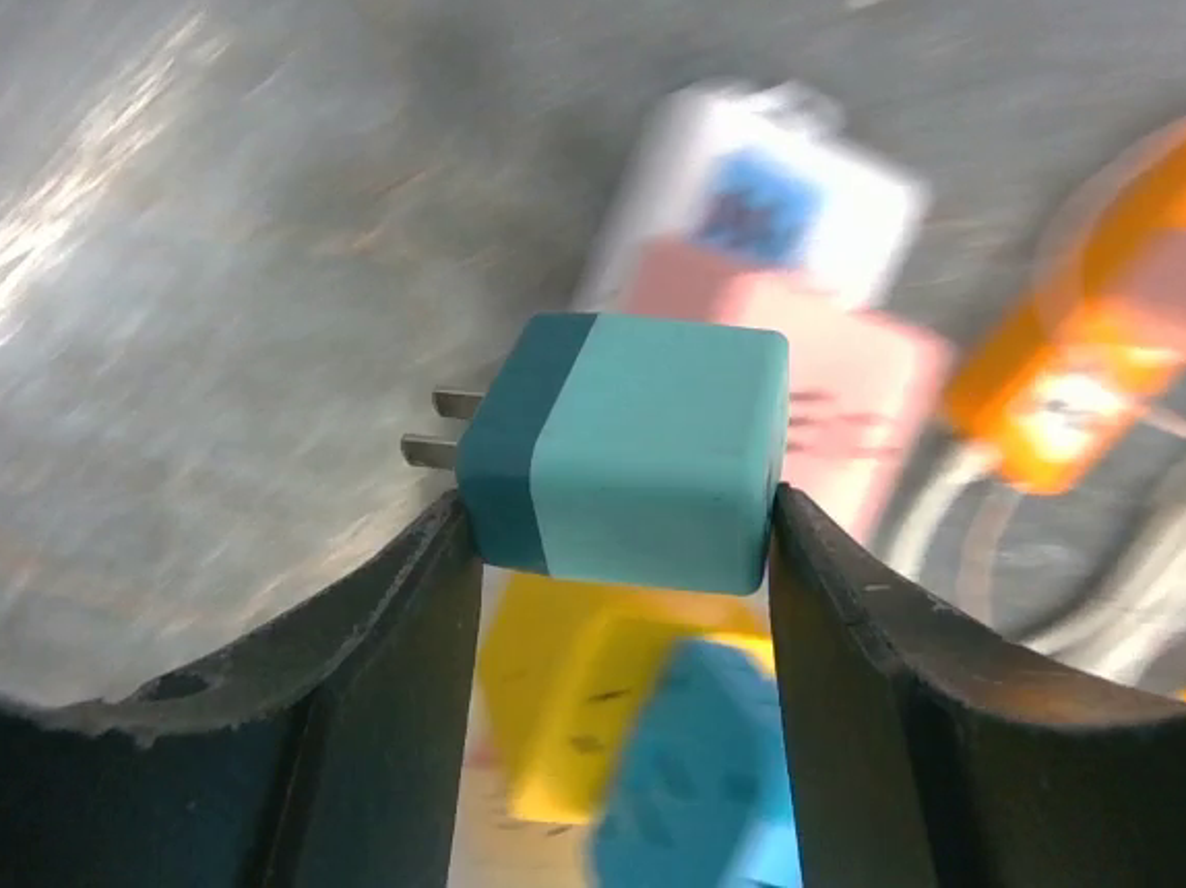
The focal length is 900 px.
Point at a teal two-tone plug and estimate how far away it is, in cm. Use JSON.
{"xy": [612, 459], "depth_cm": 12.2}
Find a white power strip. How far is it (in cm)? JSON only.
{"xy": [753, 184], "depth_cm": 24.9}
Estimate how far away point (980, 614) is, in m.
0.38
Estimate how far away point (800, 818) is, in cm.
11.4
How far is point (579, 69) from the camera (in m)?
0.25
